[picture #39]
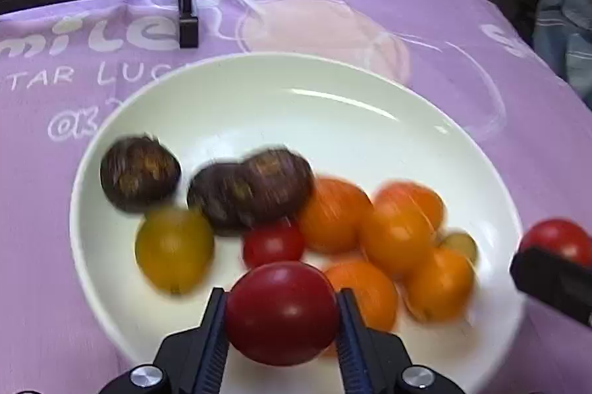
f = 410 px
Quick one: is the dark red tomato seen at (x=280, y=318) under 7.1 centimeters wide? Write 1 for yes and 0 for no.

1

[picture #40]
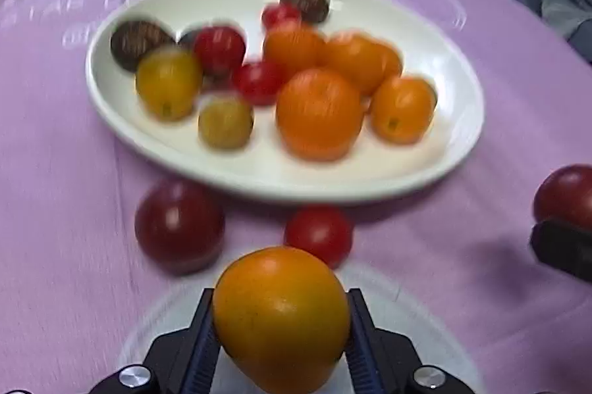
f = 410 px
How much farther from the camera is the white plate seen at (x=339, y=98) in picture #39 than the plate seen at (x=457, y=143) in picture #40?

7.8 centimeters

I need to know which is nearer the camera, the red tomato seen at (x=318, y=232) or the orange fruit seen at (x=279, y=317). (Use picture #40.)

the orange fruit

